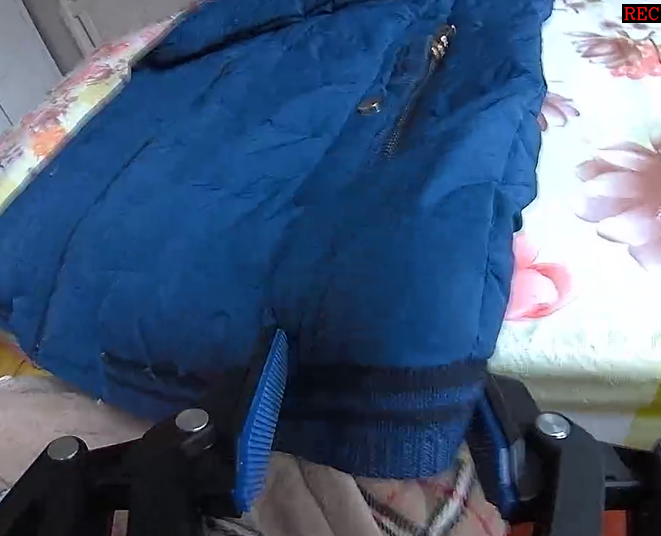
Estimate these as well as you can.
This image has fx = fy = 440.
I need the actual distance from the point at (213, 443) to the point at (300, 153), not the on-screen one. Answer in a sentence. The vector from the point at (213, 443) to the point at (300, 153) has a length of 14.7cm.
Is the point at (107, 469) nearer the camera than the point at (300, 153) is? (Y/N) Y
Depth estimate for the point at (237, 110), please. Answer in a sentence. By my estimate, the point at (237, 110) is 25.5cm from the camera.
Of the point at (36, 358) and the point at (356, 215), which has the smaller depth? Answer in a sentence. Weighing the point at (36, 358) against the point at (356, 215) for camera distance, the nearer is the point at (356, 215).
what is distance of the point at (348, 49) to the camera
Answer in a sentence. The point at (348, 49) is at a depth of 26.3cm.
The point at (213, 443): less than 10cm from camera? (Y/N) Y
